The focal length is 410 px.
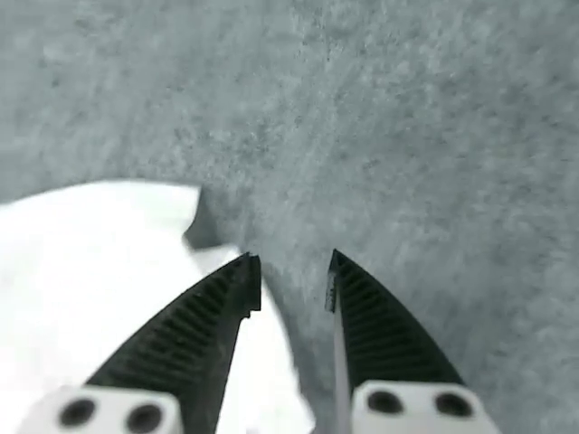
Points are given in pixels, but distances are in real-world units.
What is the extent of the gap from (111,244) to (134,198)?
24mm

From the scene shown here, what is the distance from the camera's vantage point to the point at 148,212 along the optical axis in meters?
0.191

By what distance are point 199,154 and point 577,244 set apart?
0.626 feet

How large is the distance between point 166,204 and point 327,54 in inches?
3.91

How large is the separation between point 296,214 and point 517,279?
117 millimetres

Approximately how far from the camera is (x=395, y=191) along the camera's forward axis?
0.195 m

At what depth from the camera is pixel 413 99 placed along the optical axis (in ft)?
0.615

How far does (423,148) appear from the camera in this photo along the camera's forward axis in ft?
0.630

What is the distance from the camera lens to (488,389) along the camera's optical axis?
219mm

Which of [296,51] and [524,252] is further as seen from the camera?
[524,252]

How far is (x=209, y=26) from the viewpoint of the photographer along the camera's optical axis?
17.7 centimetres

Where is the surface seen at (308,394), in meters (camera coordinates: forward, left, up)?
(0.216, -0.012, -0.096)

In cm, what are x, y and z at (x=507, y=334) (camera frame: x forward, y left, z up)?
(21.2, -11.5, -6.3)

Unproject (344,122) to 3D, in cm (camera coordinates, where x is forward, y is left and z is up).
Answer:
(18.7, -2.7, 4.1)

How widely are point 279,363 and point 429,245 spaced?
0.309ft

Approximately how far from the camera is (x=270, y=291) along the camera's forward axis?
203 mm

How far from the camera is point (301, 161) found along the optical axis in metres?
0.190

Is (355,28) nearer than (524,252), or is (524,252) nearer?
(355,28)

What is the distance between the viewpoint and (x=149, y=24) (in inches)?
6.90

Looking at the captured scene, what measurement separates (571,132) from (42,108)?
0.794ft
